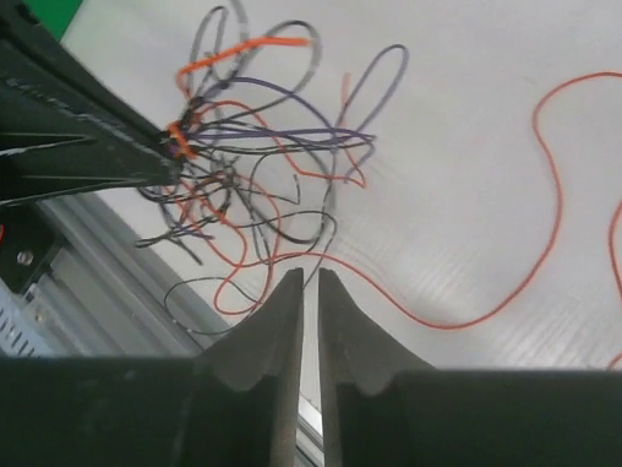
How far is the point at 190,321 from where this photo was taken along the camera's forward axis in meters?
0.380

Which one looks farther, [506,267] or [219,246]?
[219,246]

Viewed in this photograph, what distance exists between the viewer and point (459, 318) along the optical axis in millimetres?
315

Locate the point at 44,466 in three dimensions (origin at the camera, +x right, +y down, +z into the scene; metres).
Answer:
(-0.017, 0.014, 0.029)

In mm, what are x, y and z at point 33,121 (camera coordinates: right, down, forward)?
(-105, -42, 180)

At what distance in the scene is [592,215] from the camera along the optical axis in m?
0.299

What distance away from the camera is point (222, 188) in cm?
38.9

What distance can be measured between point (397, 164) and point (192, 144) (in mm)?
179

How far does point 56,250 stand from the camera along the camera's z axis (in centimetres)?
43.3

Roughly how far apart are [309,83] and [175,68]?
0.434ft

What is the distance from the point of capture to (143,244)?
1.335 ft

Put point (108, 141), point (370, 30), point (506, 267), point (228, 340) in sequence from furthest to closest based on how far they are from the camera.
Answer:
1. point (370, 30)
2. point (506, 267)
3. point (108, 141)
4. point (228, 340)

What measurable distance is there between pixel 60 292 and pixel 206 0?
29.3 centimetres

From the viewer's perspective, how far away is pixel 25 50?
171 mm

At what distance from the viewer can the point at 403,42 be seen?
0.359 m

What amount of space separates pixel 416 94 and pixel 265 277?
6.95 inches

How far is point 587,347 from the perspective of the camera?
0.288 metres

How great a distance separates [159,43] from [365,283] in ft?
0.960

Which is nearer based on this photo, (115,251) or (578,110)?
(578,110)

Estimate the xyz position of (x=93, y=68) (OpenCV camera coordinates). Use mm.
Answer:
(-212, -161, 461)

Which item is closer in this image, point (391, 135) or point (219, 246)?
point (391, 135)

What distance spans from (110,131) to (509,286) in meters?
0.252

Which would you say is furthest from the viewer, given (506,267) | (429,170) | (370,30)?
(370,30)
